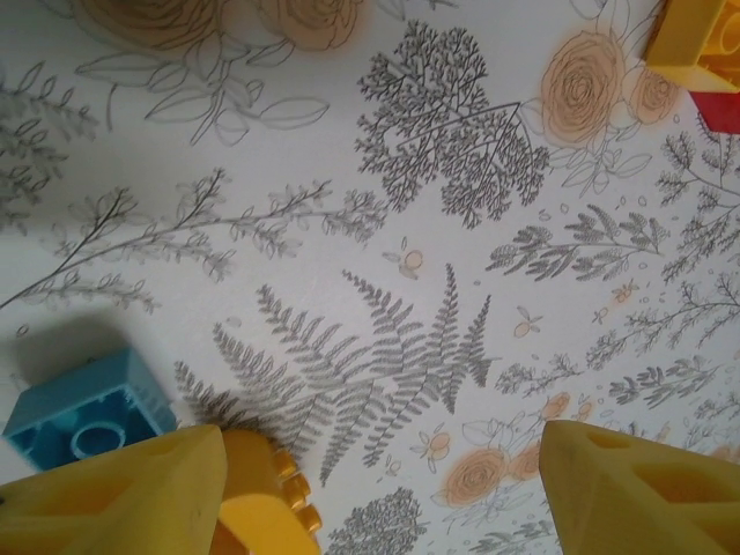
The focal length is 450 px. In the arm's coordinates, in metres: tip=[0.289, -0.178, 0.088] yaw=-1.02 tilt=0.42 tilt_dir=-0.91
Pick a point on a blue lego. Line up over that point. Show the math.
Blue lego: pixel (106, 405)
Where the gripper would land: (291, 300)
Gap right in the image ≈ -0.059 m
Gap up in the image ≈ -0.013 m
Image right, in the arm's axes = (cos(yaw), sin(yaw)) = (cos(-1.02), sin(-1.02)) = (0.523, -0.852)
Image up, in the arm's axes = (-sin(yaw), cos(yaw)) = (0.852, 0.523)
Move = gap right * image right + gap up * image up = -0.059 * (0.523, -0.852) + (-0.013) * (0.852, 0.523) = (-0.042, 0.043) m
Goal = tip + move = (0.289, -0.178) + (-0.042, 0.043) = (0.247, -0.135) m
Distance to move = sqrt((-0.042)^2 + 0.043^2) = 0.060 m
Lined up before moving (within 0.02 m)? 0.060 >= 0.02, so no
